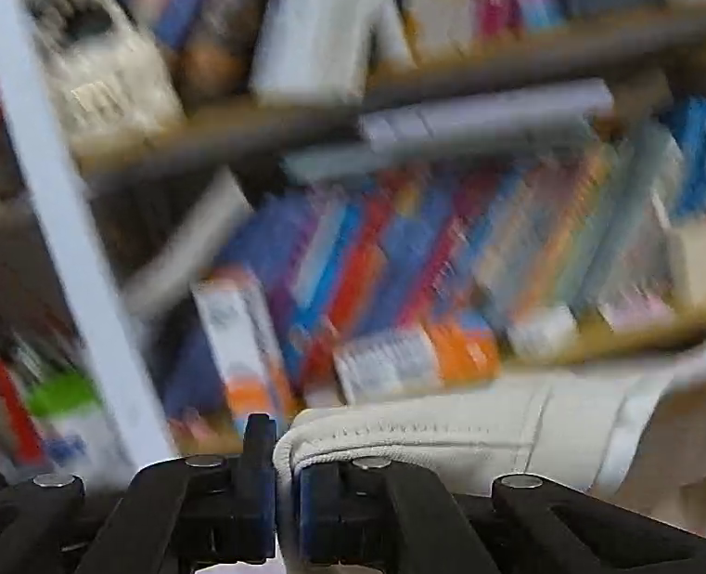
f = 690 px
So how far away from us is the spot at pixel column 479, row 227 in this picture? roughly 64.7 centimetres
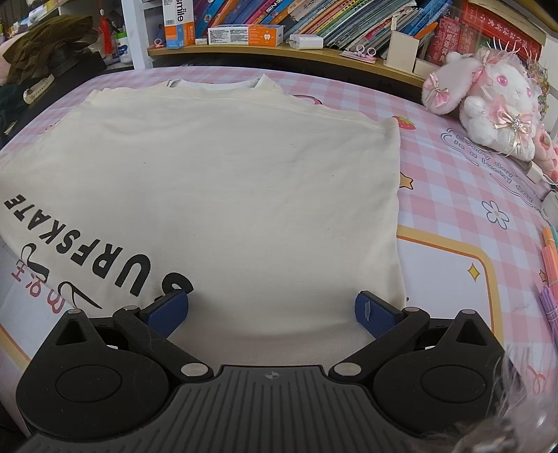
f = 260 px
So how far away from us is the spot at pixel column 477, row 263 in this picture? roughly 17.1 centimetres
